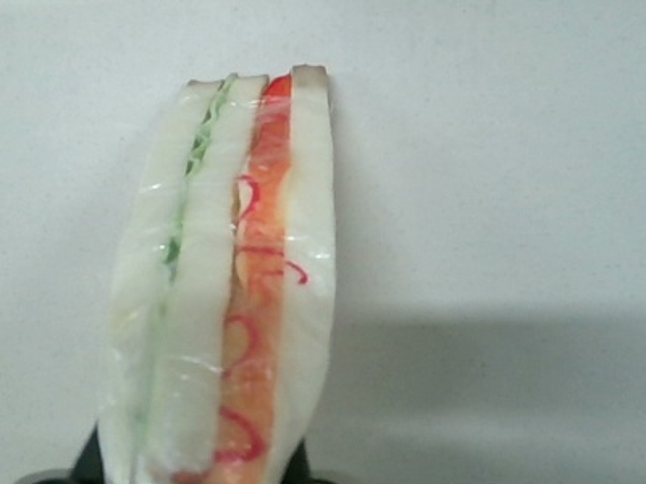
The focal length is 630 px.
Moving straight along its axis, the tool tip reaches the level of the tray at (536, 168) after 0.046 m.
The off-center distance of the tray at (536, 168) from the gripper centerline is 0.103 m to the right.
The separation between the fingertips and the sandwich at (231, 313) measures 0.049 m.
Viewed through the wrist-mounted camera, the tray at (536, 168) is displaced vertically from the gripper's boresight by 0.069 m up.
